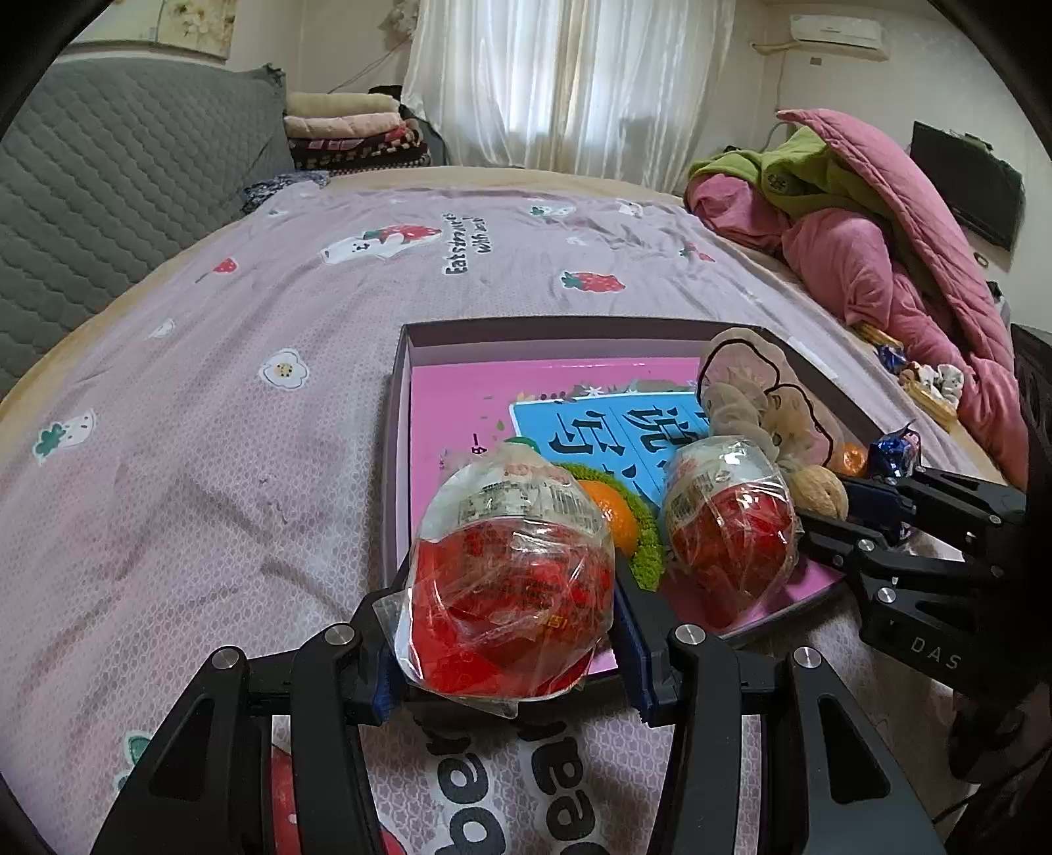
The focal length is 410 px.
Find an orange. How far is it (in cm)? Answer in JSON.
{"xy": [622, 515], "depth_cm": 14.1}
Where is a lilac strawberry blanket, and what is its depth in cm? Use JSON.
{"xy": [188, 503], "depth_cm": 15.4}
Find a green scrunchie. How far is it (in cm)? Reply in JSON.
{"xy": [648, 562], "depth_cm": 13.7}
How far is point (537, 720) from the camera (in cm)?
11.0
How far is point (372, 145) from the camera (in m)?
1.271
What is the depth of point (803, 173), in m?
0.556
